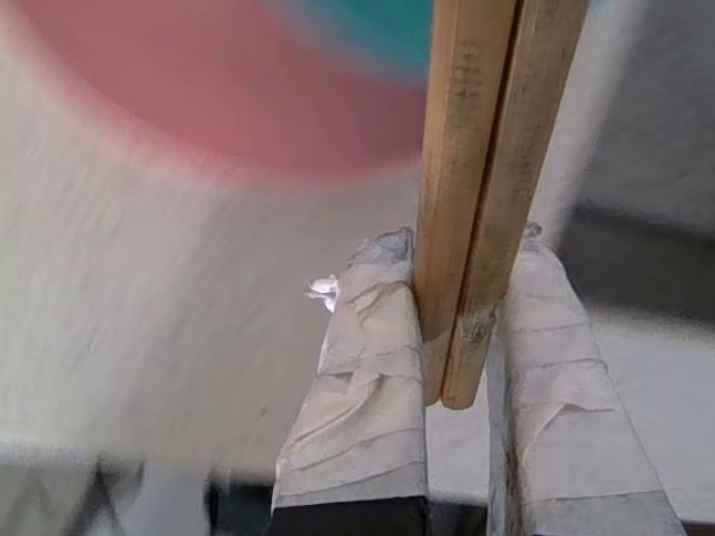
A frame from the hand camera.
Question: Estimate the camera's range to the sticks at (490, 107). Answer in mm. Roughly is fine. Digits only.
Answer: 83

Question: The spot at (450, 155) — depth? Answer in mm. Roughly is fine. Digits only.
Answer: 90

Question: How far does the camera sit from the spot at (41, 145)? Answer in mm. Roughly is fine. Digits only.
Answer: 252

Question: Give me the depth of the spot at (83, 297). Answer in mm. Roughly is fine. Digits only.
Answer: 270

